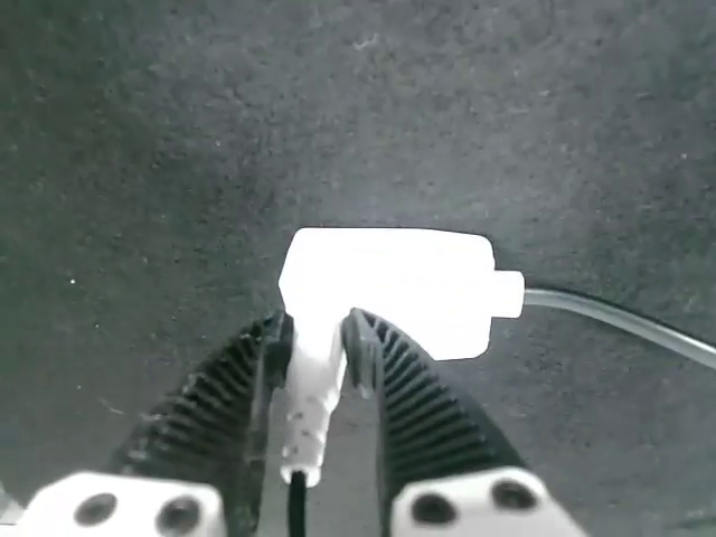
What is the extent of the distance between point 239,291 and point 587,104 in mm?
78

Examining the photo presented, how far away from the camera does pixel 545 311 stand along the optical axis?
10.1cm

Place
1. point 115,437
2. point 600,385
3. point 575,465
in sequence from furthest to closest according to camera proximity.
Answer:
point 115,437 > point 575,465 > point 600,385

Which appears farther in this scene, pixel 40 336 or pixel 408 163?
pixel 40 336

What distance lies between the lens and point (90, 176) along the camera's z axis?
0.334 feet

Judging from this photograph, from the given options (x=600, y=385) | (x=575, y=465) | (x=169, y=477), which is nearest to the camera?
(x=169, y=477)

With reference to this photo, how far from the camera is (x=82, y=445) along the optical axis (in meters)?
0.190

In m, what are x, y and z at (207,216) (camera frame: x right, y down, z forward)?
(-0.029, -0.009, 0.103)

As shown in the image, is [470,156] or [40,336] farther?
[40,336]

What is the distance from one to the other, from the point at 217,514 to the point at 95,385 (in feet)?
0.335

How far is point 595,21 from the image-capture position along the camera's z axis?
6.7 cm

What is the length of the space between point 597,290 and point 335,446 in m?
0.092

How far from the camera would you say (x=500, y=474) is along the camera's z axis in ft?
0.257

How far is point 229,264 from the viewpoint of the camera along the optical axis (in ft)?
0.363

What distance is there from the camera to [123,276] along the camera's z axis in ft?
0.394

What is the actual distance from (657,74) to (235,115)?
0.209 feet

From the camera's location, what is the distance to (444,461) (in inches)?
3.31

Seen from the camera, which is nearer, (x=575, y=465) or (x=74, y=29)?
(x=74, y=29)

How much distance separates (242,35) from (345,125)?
2.1 cm

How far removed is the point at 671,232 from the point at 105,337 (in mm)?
134

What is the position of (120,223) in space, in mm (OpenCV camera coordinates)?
(-49, -8, 109)

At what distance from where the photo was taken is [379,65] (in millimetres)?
76

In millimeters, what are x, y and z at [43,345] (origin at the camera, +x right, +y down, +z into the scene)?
(-90, 24, 148)
